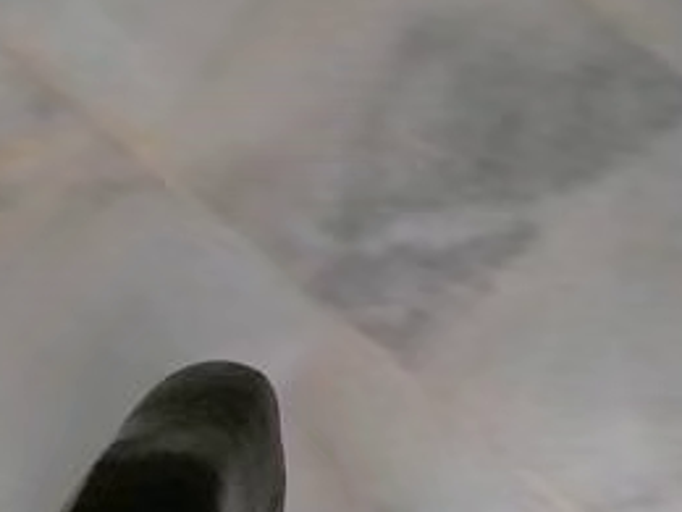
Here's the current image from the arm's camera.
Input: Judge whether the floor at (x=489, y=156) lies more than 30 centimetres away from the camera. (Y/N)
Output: Y
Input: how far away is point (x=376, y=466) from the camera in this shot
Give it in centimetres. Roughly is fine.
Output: 60 centimetres
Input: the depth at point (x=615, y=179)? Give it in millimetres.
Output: 628 millimetres
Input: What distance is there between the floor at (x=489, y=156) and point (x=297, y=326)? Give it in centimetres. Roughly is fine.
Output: 15 centimetres
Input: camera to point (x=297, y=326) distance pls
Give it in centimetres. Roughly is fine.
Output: 62 centimetres
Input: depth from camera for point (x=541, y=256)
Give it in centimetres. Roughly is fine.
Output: 62 centimetres
